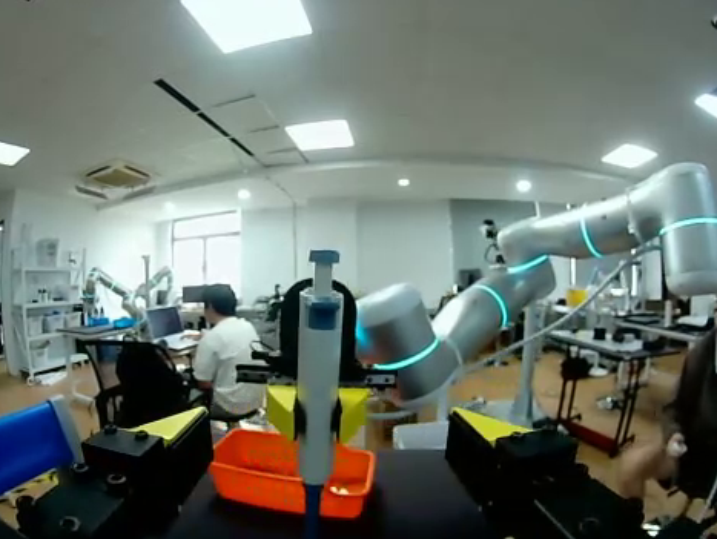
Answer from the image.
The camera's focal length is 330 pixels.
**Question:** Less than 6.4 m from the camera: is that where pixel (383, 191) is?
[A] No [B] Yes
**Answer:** B

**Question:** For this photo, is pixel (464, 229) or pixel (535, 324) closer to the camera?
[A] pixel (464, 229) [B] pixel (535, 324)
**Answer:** B

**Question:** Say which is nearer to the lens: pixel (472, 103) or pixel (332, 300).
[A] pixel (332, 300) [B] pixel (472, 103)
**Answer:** A

